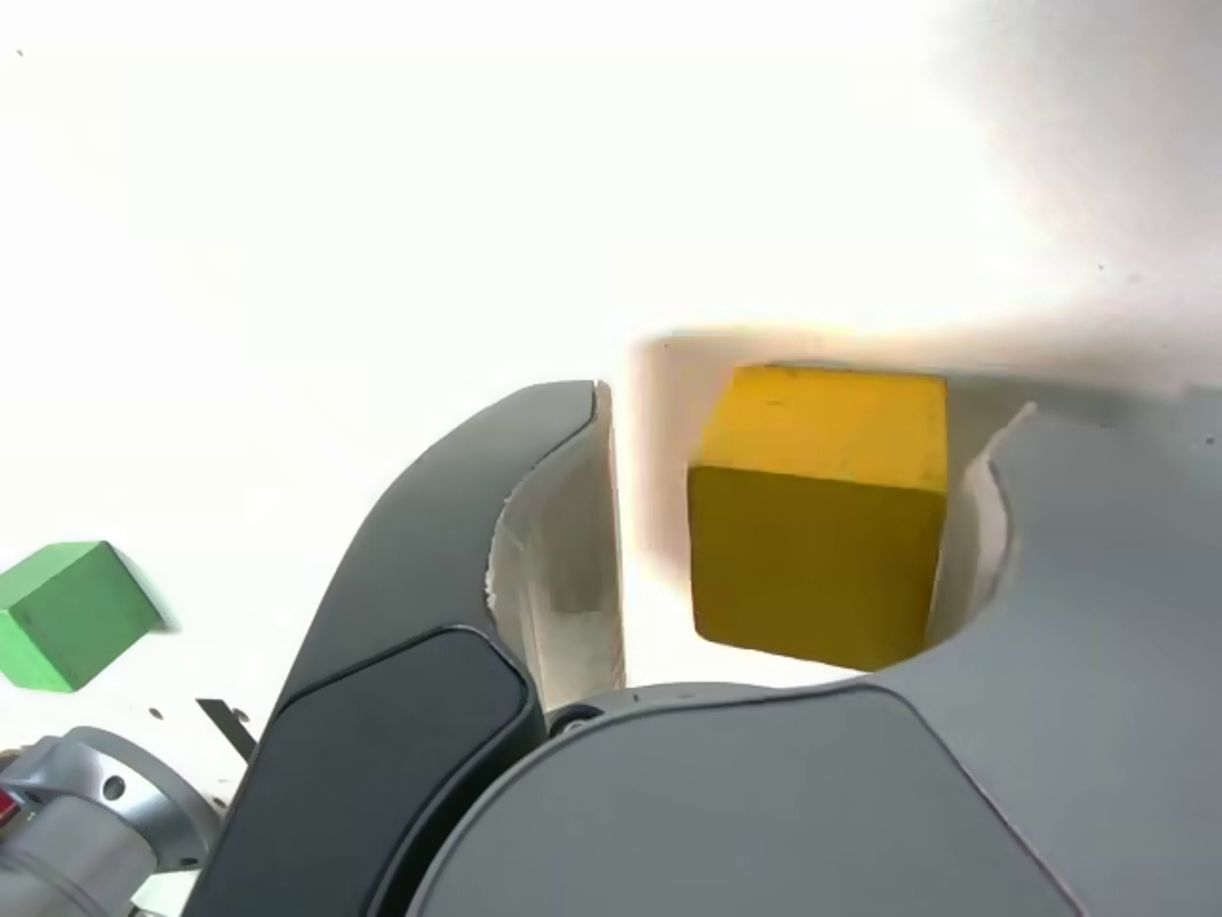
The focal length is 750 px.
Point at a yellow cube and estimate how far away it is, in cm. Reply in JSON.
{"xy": [823, 505], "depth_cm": 11.3}
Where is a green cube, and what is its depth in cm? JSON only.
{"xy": [73, 614], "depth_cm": 27.0}
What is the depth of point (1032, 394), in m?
0.14
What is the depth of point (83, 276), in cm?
21.0
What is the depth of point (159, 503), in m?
0.26
